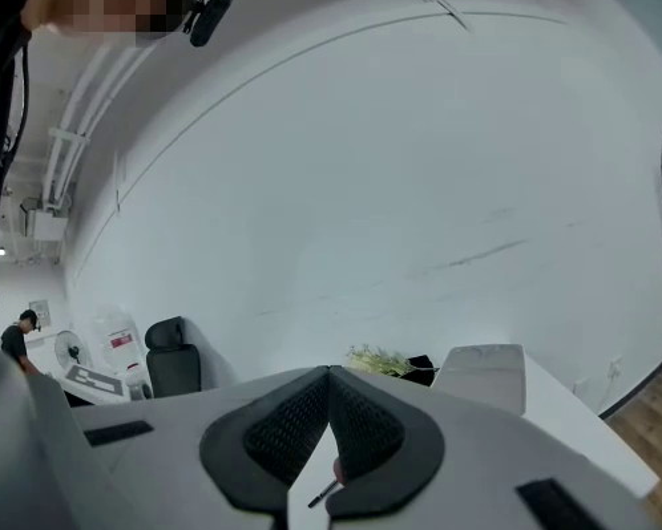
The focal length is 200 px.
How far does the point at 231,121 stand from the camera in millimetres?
791

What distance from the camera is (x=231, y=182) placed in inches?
31.24

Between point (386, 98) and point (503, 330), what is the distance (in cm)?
92.0

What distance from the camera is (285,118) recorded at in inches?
28.16

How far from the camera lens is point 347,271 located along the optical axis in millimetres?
676

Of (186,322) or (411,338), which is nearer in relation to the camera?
(411,338)

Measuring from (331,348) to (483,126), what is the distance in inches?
38.23

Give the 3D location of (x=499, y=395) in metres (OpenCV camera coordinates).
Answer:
(0.324, 0.251, 0.277)

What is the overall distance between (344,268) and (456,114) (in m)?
0.689

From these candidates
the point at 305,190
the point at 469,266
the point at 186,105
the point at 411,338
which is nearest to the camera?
the point at 469,266

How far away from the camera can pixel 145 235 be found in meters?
1.014

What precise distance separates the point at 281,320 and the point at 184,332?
2.168 feet

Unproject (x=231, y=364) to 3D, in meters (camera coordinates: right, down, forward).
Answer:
(-0.472, 0.476, 0.841)

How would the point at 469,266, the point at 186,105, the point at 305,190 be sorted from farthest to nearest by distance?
1. the point at 186,105
2. the point at 305,190
3. the point at 469,266

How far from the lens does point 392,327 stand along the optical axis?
0.640 meters

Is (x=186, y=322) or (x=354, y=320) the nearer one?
(x=354, y=320)

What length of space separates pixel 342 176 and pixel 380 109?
0.298 metres

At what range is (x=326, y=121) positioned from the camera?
0.671 m

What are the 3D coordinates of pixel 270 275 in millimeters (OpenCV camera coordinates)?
(-234, 41, 756)

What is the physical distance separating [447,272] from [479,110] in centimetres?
60.8

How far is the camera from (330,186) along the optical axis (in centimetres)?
67.9

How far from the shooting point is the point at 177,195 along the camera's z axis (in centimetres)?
90.5
